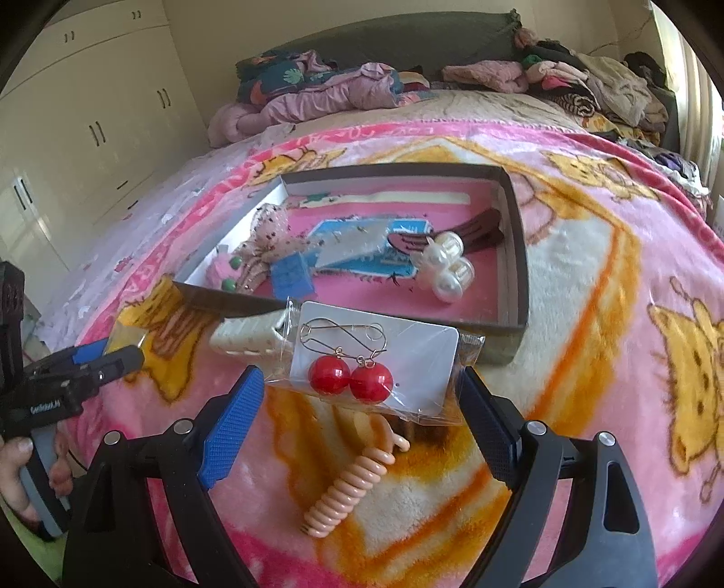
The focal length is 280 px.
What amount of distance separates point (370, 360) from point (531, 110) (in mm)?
1081

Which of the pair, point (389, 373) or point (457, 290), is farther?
point (457, 290)

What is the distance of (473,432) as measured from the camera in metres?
0.087

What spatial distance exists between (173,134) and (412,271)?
2835 mm

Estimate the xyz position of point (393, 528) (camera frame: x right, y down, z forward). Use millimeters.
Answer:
(18, 121, 107)

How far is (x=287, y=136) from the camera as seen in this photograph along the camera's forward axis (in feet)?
3.015

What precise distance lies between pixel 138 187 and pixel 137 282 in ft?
7.054

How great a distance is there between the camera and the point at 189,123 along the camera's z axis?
1.969 m

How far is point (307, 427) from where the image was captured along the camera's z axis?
154 mm

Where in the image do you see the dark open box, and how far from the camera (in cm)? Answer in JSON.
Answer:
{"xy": [516, 253], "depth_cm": 17.8}

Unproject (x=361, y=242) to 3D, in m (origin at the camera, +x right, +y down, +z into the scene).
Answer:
(0.002, -0.045, 0.223)

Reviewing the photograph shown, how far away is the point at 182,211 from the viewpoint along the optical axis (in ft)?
1.841

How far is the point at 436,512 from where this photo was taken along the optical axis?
10.8cm

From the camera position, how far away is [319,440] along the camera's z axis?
148 mm

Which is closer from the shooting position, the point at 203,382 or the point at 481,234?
the point at 203,382

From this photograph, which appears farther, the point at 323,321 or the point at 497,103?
the point at 497,103

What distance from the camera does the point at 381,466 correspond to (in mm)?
123

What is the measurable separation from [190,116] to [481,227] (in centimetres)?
304.2

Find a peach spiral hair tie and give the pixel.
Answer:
(349,493)
